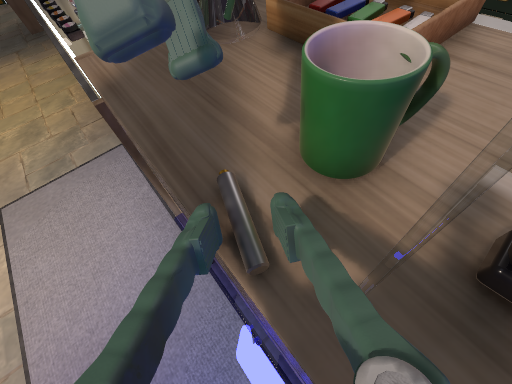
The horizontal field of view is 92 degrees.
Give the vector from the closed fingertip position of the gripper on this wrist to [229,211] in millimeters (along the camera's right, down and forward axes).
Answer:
(-14, -4, 21)

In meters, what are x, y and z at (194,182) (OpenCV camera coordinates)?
(-0.058, -0.009, 0.236)

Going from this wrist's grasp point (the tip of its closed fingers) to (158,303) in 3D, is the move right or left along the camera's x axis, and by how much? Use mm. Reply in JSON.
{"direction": "left", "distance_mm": 32}

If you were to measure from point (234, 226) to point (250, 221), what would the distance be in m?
0.013

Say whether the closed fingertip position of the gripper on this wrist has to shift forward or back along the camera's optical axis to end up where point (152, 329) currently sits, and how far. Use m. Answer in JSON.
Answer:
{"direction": "back", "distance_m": 0.082}

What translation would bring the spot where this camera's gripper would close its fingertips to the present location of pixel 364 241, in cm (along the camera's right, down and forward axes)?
(8.8, 1.8, 1.1)

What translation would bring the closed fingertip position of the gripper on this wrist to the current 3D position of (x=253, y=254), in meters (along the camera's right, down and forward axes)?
(0.005, 0.024, -0.004)

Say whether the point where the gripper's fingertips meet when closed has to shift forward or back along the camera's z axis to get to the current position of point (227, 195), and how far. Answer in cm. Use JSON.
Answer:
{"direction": "forward", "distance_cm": 2.8}

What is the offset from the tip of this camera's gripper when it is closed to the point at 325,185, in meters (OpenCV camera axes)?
(0.068, -0.025, 0.043)

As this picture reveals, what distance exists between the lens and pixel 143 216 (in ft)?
4.893

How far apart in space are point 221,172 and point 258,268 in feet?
0.304

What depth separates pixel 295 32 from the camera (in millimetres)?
359

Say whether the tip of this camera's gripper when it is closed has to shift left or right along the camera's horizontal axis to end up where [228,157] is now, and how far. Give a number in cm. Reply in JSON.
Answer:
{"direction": "left", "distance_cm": 2.0}

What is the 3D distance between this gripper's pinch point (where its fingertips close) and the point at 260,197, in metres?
0.047

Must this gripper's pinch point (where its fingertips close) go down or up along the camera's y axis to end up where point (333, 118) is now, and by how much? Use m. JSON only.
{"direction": "up", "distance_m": 0.069}

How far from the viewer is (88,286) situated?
127.9 centimetres

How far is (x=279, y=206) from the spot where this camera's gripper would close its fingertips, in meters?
0.031

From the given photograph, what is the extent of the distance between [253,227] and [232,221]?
0.056 ft

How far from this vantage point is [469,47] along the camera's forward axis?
1.037 feet

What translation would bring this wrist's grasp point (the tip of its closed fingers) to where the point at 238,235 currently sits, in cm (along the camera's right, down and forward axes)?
(-0.6, 1.2, 0.8)
